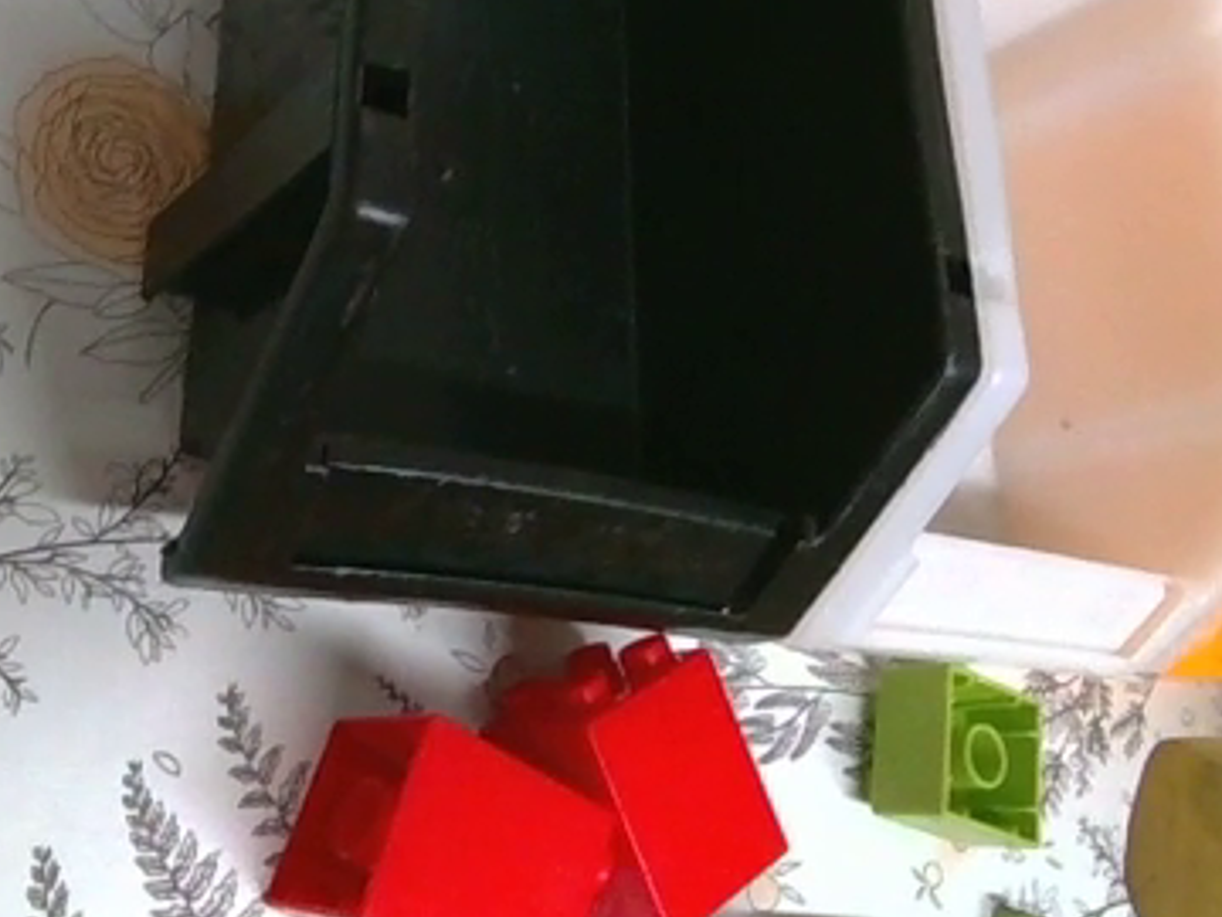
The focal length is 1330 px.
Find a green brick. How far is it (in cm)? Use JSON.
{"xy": [958, 738], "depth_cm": 27.9}
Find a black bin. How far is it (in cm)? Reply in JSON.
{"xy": [565, 253], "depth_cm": 27.8}
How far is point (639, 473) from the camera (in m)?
0.27
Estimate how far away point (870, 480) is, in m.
0.23
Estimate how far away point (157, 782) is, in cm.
20.6
